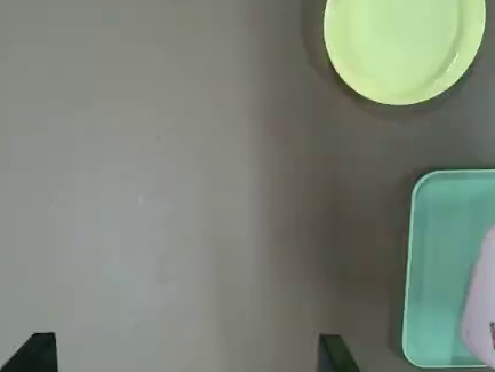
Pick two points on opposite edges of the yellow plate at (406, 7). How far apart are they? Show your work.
True size ≈ 18.7 cm
Edges: (324, 20), (485, 20)
Size in the image = 485 − 324 = 161 px
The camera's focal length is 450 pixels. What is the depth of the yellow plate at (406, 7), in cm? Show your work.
Depth = focal length × true size ÷ size in the image = 450 × 18.7 ÷ 161 = 52.3 cm
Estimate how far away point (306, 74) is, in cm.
53.5
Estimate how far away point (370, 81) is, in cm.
52.8
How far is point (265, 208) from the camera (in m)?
0.564
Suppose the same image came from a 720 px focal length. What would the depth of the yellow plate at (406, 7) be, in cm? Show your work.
Depth = focal length × true size ÷ size in the image = 720 × 18.7 ÷ 161 = 83.6 cm
